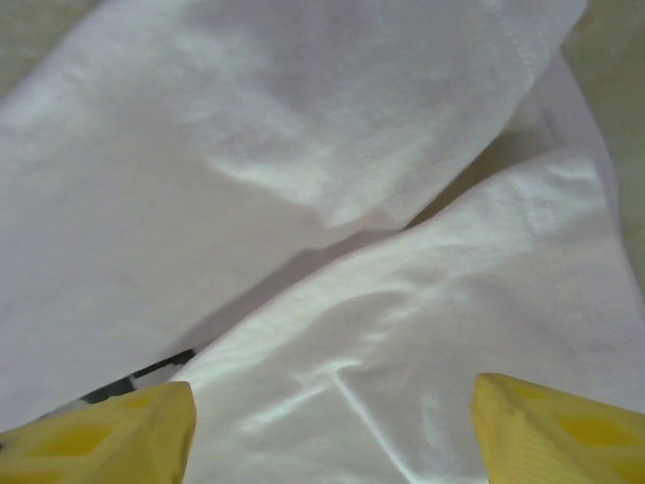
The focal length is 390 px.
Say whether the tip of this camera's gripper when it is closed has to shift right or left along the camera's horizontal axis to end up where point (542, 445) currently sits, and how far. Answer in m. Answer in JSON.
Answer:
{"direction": "right", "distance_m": 0.034}

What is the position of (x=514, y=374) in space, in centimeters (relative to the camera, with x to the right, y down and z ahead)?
(7.7, 5.4, 15.8)

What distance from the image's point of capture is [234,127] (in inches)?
6.23

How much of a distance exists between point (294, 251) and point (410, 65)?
8.4cm

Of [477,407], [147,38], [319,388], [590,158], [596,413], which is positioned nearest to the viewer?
[596,413]

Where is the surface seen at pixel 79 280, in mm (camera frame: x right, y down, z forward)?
(-126, 20, 199)

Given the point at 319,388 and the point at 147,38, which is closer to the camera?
the point at 147,38

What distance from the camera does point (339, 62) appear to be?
0.142 metres

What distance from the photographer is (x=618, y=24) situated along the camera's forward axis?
121 mm

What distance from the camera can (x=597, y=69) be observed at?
125mm

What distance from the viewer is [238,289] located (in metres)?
0.178

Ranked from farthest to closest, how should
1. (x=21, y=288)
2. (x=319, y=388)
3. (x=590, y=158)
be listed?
1. (x=21, y=288)
2. (x=319, y=388)
3. (x=590, y=158)

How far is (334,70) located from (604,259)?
11.9cm

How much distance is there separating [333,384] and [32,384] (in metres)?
0.184

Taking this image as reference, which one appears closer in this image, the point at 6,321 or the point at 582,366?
the point at 582,366

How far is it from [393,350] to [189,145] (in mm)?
123

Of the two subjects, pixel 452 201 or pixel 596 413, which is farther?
pixel 452 201

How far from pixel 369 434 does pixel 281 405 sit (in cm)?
4.4

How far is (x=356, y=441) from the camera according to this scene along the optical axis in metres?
0.185

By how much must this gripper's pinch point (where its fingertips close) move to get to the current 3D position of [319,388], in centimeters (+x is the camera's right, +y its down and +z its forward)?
(-0.4, 3.1, 8.9)

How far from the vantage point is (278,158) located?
0.157 m

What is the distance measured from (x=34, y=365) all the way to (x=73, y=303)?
5.6cm

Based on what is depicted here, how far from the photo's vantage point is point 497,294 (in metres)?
0.152

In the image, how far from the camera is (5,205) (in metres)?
0.197

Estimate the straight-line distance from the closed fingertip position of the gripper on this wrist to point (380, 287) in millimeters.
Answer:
75

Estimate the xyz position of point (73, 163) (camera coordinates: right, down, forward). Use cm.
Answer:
(-11.7, -3.7, 18.1)

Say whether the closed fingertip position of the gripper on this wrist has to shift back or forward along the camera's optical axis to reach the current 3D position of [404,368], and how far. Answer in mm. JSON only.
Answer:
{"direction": "forward", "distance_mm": 76}
